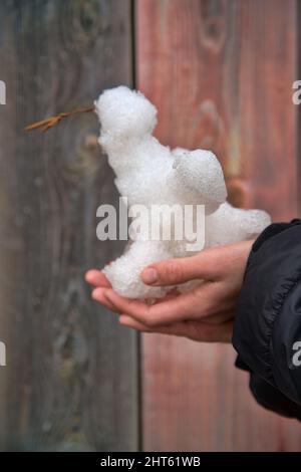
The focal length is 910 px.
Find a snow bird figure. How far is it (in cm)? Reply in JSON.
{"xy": [162, 191], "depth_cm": 85.6}
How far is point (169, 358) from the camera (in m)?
1.20
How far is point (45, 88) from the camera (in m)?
1.16
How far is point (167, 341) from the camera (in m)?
1.20
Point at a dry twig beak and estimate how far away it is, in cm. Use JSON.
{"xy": [56, 120], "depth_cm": 85.6}
